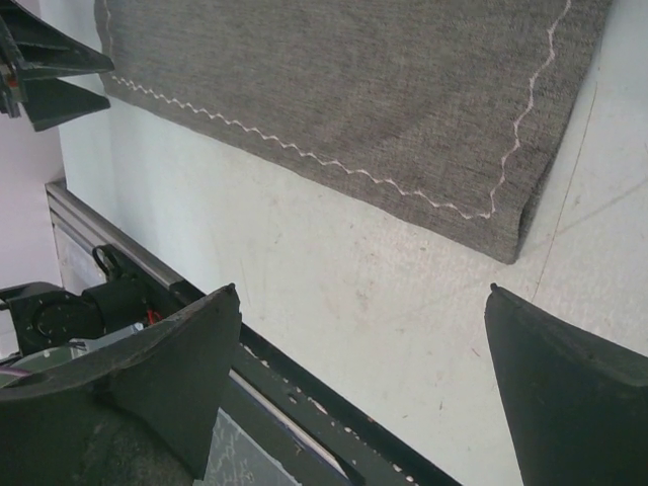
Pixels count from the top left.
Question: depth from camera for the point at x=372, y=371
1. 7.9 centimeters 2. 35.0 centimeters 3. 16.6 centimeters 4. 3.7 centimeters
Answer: 2

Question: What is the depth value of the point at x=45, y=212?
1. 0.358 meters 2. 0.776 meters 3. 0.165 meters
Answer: 2

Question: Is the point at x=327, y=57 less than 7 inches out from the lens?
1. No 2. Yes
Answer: 1

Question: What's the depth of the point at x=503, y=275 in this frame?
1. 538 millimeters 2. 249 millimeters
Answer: 2

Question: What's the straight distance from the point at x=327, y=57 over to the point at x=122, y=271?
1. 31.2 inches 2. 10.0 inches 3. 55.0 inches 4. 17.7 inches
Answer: 4

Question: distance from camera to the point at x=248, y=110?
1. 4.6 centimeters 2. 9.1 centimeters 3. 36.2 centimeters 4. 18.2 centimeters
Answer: 3

